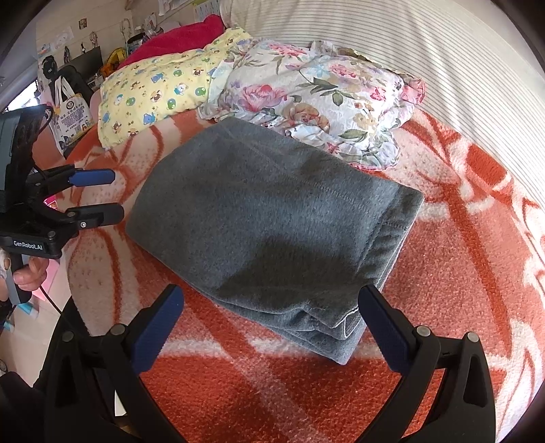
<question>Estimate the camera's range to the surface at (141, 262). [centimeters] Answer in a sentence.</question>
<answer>The surface at (141, 262) has a depth from the camera of 24.1 cm.</answer>
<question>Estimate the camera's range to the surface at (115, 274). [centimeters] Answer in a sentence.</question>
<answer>The surface at (115, 274) has a depth from the camera of 23.3 cm.</answer>
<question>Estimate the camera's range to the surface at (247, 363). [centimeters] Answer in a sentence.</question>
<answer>The surface at (247, 363) has a depth from the camera of 17.6 cm.</answer>
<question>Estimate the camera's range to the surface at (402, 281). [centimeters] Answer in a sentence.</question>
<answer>The surface at (402, 281) has a depth from the camera of 19.9 cm.</answer>
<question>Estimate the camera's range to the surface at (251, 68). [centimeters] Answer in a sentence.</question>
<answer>The surface at (251, 68) has a depth from the camera of 37.3 cm.</answer>
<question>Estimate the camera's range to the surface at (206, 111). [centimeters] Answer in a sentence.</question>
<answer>The surface at (206, 111) has a depth from the camera of 44.4 cm.</answer>
